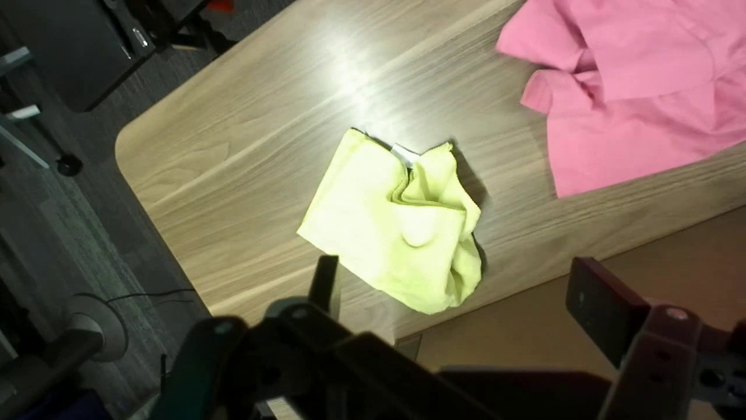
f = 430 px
[request] From this photo, how wide is the towel @ (382, 196)?
[reply] roughly 19.9cm
[request] What's the camera depth reading for the towel @ (382, 196)?
[reply] roughly 50.5cm
